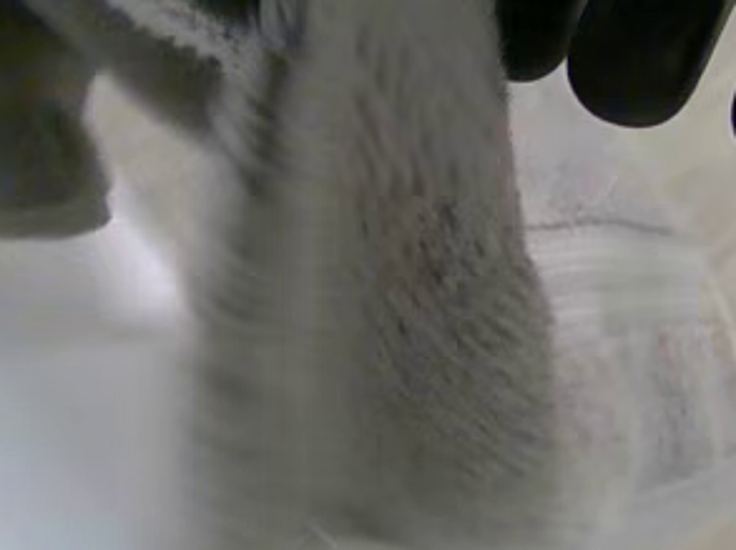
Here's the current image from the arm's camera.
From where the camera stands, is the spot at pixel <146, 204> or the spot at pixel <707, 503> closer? the spot at pixel <707, 503>
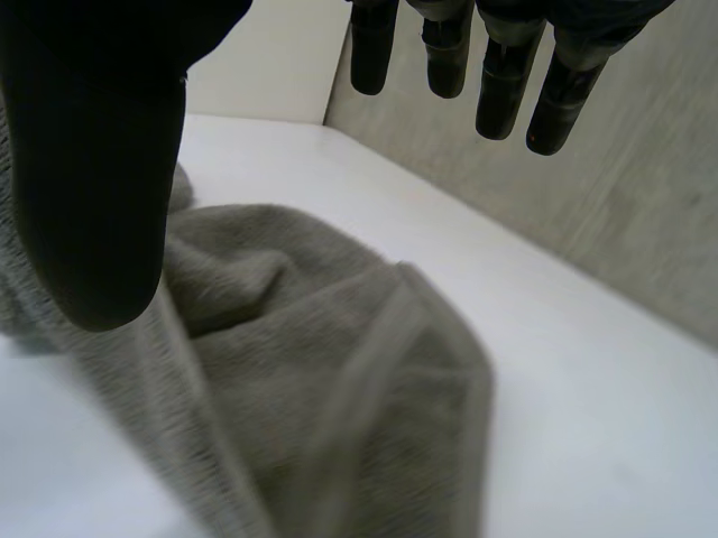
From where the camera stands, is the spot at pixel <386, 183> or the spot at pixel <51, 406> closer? the spot at pixel <51, 406>
